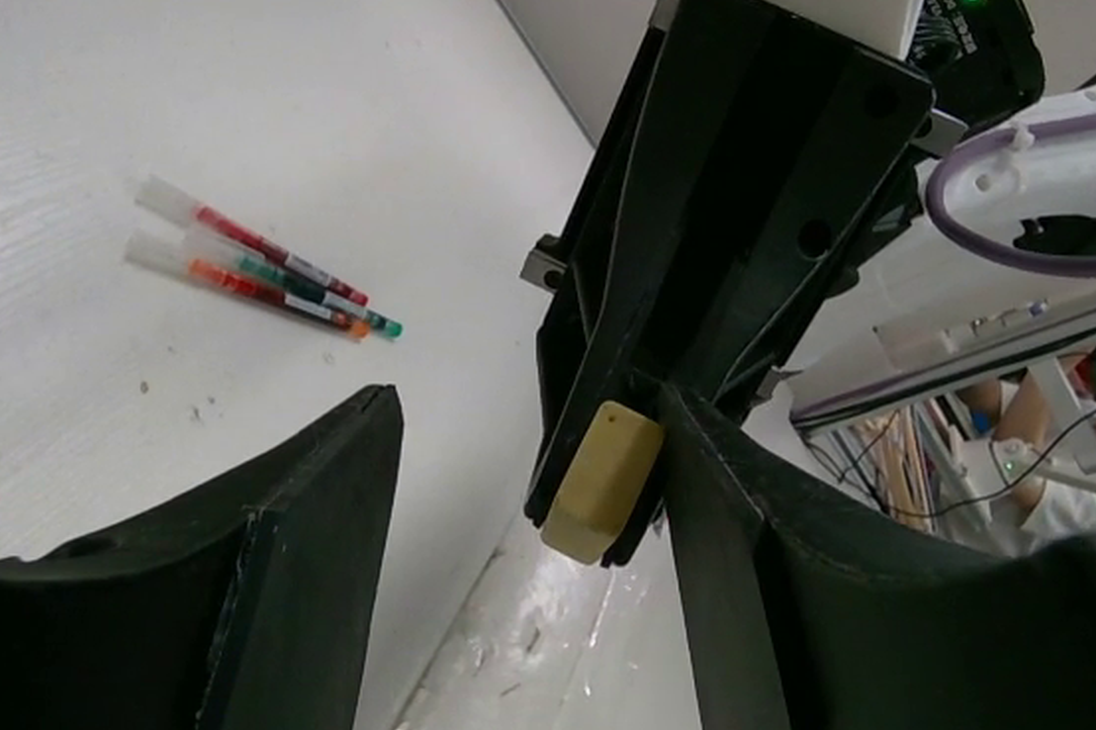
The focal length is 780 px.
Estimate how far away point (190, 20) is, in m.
0.467
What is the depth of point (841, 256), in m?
0.194
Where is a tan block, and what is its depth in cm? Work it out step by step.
Location: (602, 469)
Endpoints: (570, 468), (637, 501)
Span in pixels = sqrt((637 - 570)^2 + (501 - 468)^2) = 75 px
Real span: about 1.3 cm
Distance from the camera = focal length * real span / span in pixels = 780 * 1.3 / 75 = 13.5 cm
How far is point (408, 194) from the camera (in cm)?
56.3
